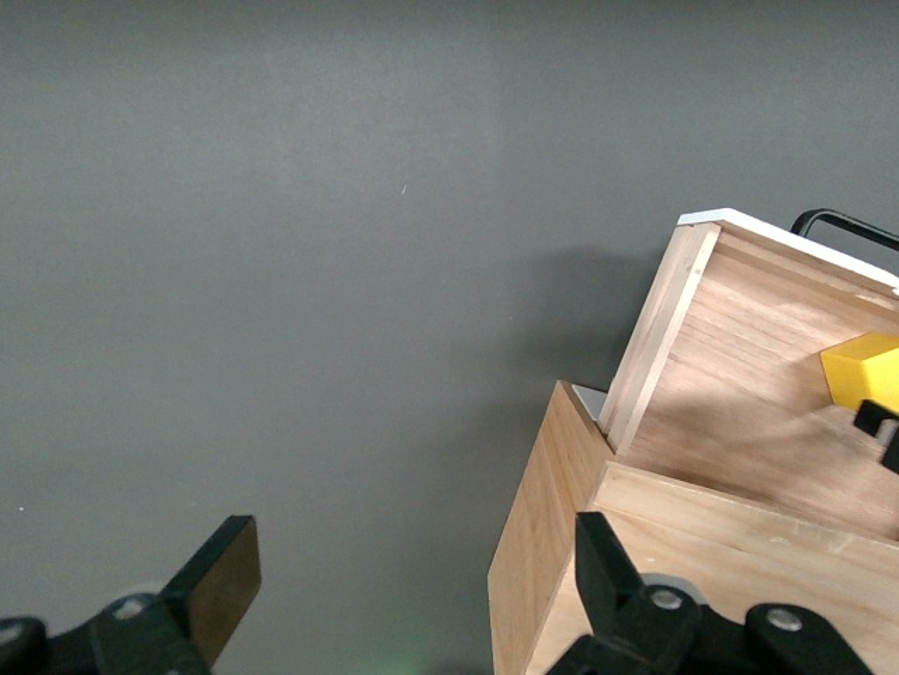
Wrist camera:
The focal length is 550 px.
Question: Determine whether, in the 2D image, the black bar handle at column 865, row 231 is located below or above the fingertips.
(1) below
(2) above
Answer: (2)

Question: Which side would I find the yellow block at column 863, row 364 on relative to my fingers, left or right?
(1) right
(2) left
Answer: (1)

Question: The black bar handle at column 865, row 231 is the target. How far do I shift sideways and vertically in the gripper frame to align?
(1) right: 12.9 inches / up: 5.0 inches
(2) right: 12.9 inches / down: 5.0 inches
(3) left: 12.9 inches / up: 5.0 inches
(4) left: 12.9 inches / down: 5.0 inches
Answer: (1)

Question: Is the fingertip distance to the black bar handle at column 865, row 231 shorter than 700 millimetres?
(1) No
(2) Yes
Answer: (2)

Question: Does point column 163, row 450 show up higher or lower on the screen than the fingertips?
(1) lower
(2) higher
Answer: (2)

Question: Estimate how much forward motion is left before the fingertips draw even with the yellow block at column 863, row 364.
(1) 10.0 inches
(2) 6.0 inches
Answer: (1)

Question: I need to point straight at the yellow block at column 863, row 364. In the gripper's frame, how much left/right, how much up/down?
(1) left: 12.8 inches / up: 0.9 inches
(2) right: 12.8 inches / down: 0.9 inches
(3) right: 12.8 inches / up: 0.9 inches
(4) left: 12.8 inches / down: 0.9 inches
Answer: (3)

